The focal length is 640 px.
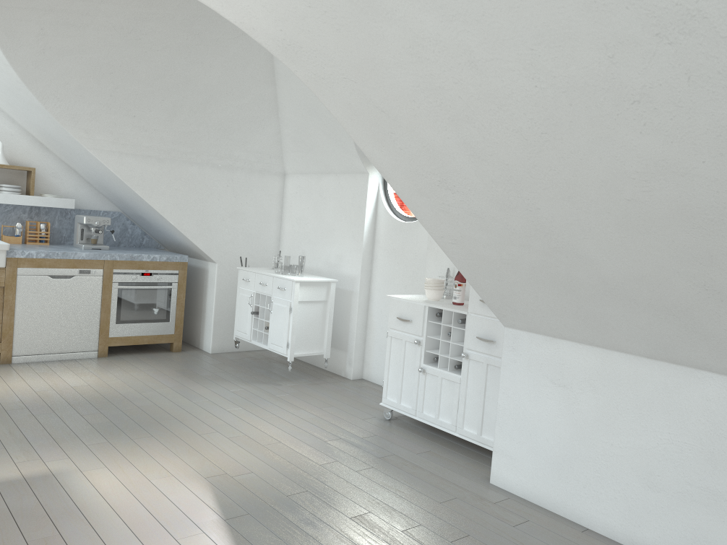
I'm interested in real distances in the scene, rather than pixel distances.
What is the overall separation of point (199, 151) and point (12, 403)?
8.94 ft

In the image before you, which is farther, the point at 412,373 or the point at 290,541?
the point at 412,373

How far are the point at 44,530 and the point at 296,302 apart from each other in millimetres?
2910

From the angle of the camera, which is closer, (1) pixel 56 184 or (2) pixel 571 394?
(2) pixel 571 394

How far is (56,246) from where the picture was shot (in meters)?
6.10

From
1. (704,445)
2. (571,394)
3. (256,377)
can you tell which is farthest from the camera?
(256,377)

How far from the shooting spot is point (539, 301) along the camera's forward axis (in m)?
3.14

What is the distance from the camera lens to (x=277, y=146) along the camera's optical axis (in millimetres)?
6287

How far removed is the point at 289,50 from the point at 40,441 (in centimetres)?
277

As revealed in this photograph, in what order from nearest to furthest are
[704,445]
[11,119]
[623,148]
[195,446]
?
[623,148] < [704,445] < [195,446] < [11,119]

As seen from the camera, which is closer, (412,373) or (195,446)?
(195,446)

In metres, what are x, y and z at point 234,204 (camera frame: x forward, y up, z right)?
(6.42, 0.68, -1.30)

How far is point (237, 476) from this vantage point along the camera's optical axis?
3.51 metres

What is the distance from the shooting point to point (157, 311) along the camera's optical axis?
6202mm

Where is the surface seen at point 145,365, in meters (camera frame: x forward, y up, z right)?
(5.74, -0.83, -1.94)

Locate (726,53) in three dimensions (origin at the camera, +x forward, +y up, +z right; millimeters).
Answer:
(1499, 518, 859)

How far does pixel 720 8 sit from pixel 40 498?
10.9 feet

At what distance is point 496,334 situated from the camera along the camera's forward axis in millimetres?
3937

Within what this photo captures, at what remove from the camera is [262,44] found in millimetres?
2568

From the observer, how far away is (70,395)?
15.4 feet

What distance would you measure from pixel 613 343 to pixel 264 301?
351 centimetres

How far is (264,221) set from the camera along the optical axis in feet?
21.8

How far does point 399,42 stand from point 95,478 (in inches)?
105
